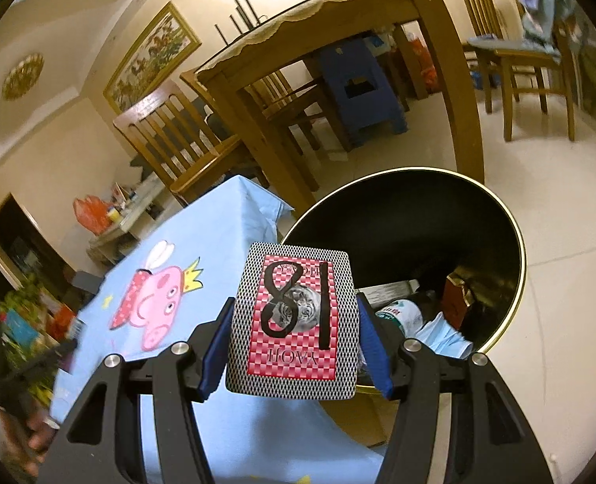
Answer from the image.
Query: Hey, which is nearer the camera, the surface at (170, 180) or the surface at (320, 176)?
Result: the surface at (170, 180)
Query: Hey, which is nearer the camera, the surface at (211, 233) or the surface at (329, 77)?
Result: the surface at (211, 233)
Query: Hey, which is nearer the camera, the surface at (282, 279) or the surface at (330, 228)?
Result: the surface at (282, 279)
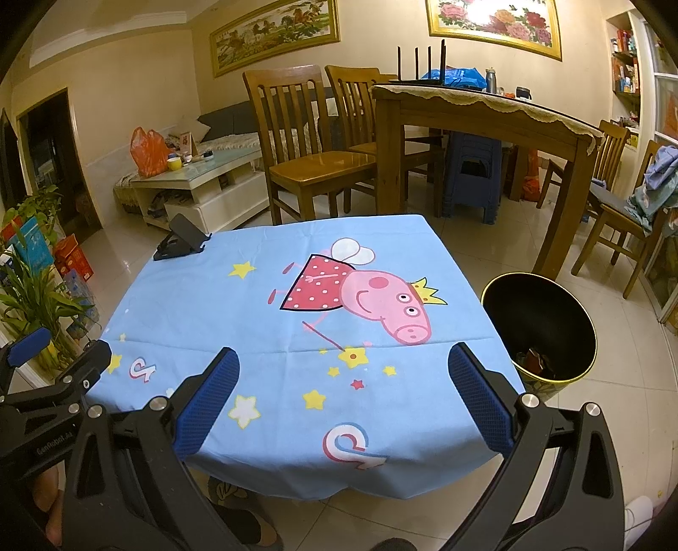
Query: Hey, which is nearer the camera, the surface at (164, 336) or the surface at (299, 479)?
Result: the surface at (299, 479)
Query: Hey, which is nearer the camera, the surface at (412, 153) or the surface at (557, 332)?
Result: the surface at (557, 332)
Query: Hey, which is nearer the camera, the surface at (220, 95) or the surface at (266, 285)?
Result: the surface at (266, 285)
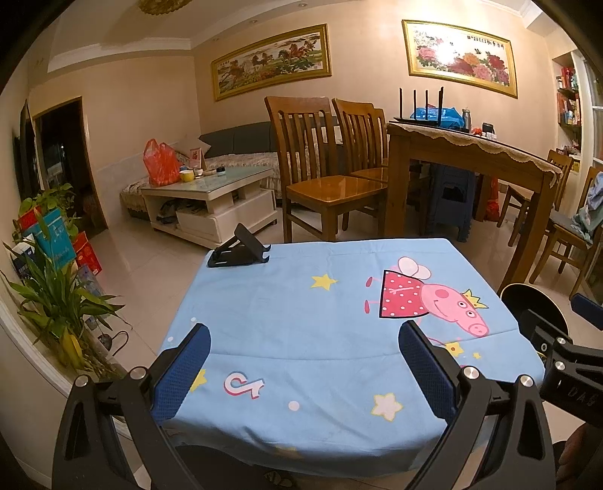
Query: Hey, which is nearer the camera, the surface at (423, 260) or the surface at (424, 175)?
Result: the surface at (423, 260)
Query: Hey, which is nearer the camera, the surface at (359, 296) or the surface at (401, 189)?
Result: the surface at (359, 296)
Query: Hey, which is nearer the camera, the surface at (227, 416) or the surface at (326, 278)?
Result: the surface at (227, 416)
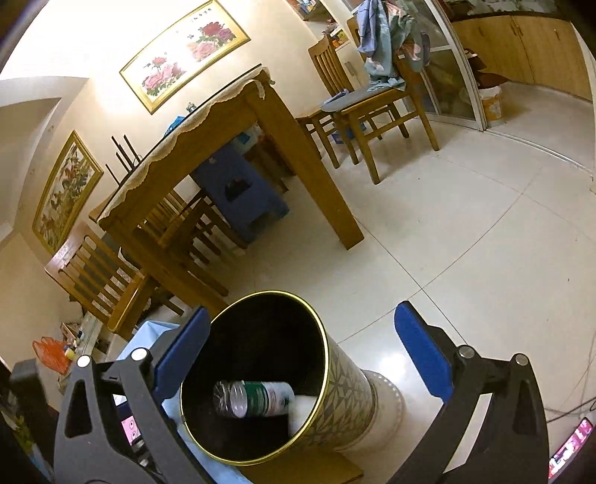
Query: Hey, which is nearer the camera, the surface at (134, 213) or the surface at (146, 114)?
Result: the surface at (134, 213)
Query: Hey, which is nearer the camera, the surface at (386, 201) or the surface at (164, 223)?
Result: the surface at (386, 201)
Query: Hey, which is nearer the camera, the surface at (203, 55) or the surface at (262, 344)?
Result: the surface at (262, 344)
